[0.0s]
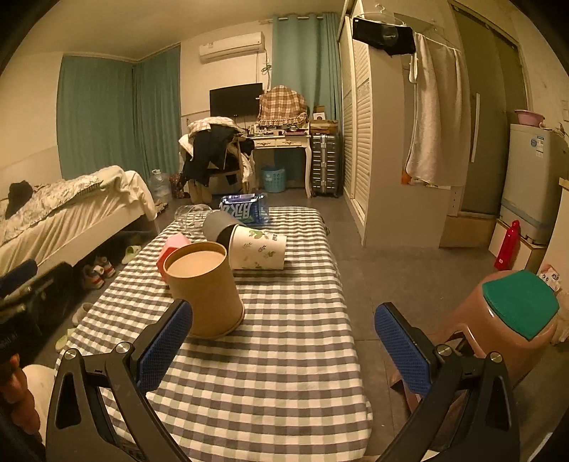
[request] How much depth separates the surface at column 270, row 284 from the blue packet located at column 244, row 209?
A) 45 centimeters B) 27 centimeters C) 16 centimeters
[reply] C) 16 centimeters
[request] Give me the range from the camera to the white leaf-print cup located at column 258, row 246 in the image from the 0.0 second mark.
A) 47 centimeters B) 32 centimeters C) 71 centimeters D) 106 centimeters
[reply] B) 32 centimeters
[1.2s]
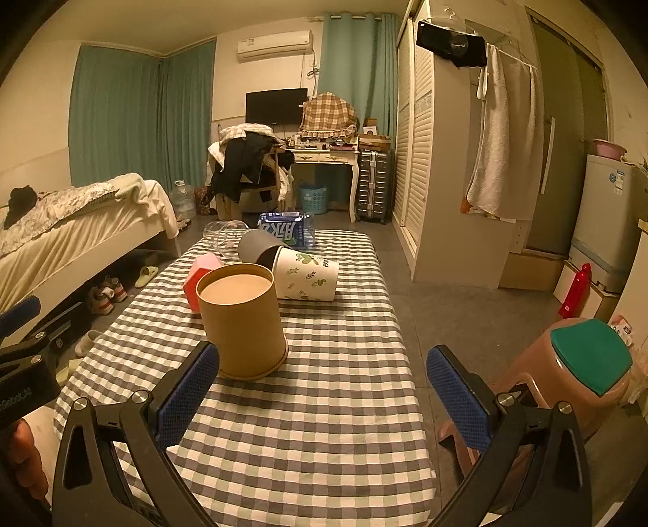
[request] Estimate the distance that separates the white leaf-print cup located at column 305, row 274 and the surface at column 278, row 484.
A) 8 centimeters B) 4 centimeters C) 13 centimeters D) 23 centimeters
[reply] D) 23 centimeters
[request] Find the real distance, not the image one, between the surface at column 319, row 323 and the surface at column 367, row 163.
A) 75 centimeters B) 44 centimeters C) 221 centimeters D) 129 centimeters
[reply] C) 221 centimeters
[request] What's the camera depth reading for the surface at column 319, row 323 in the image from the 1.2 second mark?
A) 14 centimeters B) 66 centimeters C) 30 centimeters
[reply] C) 30 centimeters
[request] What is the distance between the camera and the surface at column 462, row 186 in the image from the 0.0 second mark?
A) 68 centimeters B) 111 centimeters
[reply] B) 111 centimeters
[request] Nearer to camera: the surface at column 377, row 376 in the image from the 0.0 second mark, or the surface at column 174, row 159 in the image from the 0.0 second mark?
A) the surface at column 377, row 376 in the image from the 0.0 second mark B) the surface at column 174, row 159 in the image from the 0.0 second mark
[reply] A) the surface at column 377, row 376 in the image from the 0.0 second mark
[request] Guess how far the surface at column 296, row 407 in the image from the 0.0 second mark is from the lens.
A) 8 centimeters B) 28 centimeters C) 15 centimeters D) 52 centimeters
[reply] C) 15 centimeters
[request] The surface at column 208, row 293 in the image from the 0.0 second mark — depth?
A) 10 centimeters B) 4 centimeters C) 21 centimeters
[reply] C) 21 centimeters
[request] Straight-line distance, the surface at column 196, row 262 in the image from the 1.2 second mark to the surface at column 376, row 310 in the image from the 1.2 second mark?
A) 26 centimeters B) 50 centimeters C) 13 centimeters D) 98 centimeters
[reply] A) 26 centimeters
